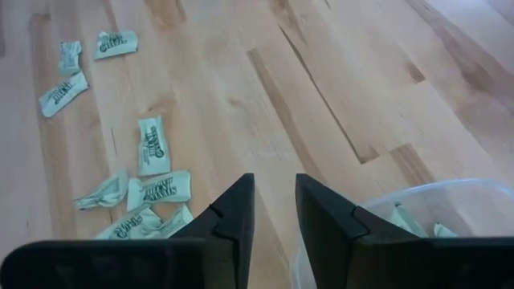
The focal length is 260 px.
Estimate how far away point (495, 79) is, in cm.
21.6
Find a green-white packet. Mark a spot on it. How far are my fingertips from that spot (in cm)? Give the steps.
Where the fingertips would meet: at (280, 187), depth ≈ 10.9 cm
Green-white packet: at (59, 95), depth ≈ 30.3 cm
Ahead = object depth − fingertip depth = 30.3 − 10.9 = 19.4 cm
Right of the fingertips ≈ -23.9 cm
Down from the fingertips ≈ -7.4 cm
Straight-line distance = √(ahead² + right² + down²) = √(19.4² + (-23.9)² + (-7.4)²) = 31.7 cm
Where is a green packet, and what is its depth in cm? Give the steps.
Location: (166, 188)
Edge pixels: (128, 194), (189, 185)
Apparent span = √((189 − 128)² + (194 − 185)²) = 62 px
Physical span ≈ 6.0 cm
Distance = focal length × physical span ÷ apparent span = 260 × 6.0 ÷ 62 = 25.2 cm
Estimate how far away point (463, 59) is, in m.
0.227
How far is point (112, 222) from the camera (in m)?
0.242
